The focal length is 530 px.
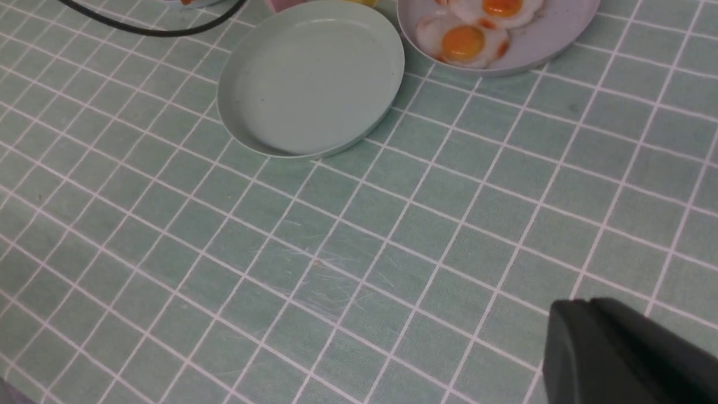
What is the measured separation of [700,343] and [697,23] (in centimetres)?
28.5

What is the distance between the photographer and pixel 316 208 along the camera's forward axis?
0.475 m

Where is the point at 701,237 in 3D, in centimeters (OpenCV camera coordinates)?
(24.7, 2.5, 38.0)

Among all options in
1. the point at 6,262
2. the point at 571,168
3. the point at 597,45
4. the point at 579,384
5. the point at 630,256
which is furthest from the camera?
the point at 6,262

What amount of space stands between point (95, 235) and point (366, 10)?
1.140ft

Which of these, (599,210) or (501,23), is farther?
(501,23)

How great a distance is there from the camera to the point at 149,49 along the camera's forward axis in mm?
634

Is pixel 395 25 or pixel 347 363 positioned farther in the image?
pixel 395 25

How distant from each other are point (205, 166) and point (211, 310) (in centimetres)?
15.0

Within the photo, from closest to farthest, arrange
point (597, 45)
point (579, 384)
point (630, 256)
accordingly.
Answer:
point (579, 384), point (630, 256), point (597, 45)

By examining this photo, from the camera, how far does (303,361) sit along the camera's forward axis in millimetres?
412

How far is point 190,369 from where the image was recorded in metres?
0.433

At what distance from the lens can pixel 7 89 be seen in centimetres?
66.7

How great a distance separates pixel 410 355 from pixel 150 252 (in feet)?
0.858

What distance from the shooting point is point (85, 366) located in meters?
0.459

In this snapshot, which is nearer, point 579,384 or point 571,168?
point 579,384

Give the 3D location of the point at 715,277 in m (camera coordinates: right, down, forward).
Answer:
(0.247, 0.052, 0.365)

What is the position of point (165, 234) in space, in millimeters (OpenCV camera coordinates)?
(-180, 30, 503)

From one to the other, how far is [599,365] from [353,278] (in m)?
0.351

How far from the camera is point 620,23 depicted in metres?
0.486

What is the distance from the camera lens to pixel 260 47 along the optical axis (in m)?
0.573

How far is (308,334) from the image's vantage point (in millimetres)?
422

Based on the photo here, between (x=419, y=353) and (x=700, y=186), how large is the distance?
0.807 feet
